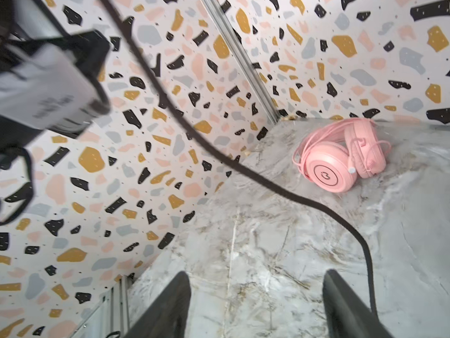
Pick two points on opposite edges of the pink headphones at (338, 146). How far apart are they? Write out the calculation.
Real size ≈ 11.5 cm
Opposite edges: (326, 125), (356, 179)
Size in the image = sqrt((356 - 326)^2 + (179 - 125)^2) = 62 px
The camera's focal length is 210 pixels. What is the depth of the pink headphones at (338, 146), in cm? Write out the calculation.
Distance from the camera = focal length * real size / size in the image = 210 * 11.5 / 62 = 39.0 cm
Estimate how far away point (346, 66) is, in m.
0.508
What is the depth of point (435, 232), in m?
0.307
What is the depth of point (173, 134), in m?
0.686
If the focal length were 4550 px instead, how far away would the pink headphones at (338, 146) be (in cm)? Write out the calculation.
Distance from the camera = focal length * real size / size in the image = 4550 * 11.5 / 62 = 844.0 cm
